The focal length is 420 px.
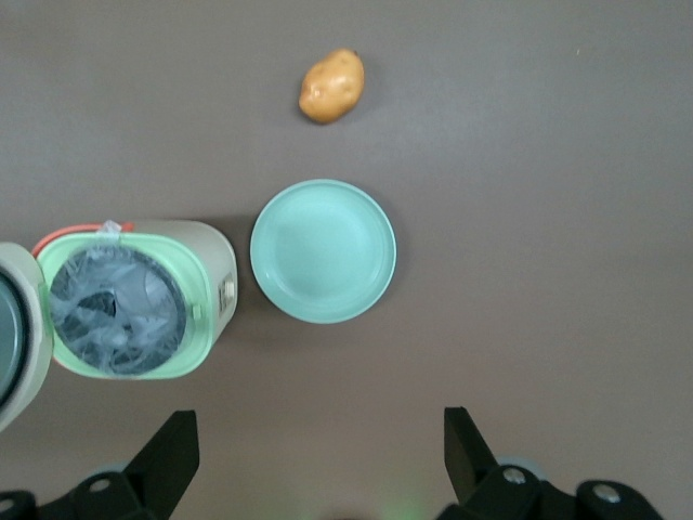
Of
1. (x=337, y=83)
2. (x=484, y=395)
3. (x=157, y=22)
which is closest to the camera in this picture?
(x=337, y=83)

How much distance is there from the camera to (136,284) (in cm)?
41.8

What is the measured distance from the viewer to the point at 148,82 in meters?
0.543

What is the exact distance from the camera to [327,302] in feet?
1.966

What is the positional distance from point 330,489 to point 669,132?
731 mm

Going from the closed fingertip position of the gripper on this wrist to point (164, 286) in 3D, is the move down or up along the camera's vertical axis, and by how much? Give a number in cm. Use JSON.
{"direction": "up", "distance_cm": 2.7}

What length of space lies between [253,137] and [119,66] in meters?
0.193

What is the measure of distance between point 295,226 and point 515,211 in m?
0.309

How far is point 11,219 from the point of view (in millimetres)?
581

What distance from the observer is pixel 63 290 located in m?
0.418

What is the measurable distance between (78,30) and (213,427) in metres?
0.587

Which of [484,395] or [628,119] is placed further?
[484,395]

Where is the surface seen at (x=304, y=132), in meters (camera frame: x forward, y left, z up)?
(0.558, 0.062, 0.171)

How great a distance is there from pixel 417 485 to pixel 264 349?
13.44 inches

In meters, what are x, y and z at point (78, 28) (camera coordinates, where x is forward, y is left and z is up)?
(0.528, 0.349, 0.297)

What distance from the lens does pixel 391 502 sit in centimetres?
68.9

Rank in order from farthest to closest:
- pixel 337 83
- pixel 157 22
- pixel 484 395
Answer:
pixel 484 395 → pixel 157 22 → pixel 337 83

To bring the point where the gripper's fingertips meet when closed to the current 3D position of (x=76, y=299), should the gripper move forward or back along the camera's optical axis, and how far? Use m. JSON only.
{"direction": "forward", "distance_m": 0.266}

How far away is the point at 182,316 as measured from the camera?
1.395 ft

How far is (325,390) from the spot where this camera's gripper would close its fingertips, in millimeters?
510

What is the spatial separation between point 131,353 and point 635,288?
674 mm

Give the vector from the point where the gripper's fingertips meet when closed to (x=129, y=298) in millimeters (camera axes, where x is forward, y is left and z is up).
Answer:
(266, 216, 15)

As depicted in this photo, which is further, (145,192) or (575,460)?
(575,460)

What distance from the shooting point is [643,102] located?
55.2 cm

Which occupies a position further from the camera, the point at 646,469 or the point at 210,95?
the point at 646,469

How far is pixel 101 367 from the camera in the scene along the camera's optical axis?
43.6 cm

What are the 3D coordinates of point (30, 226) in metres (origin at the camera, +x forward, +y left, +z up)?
(0.584, 0.453, 0.048)
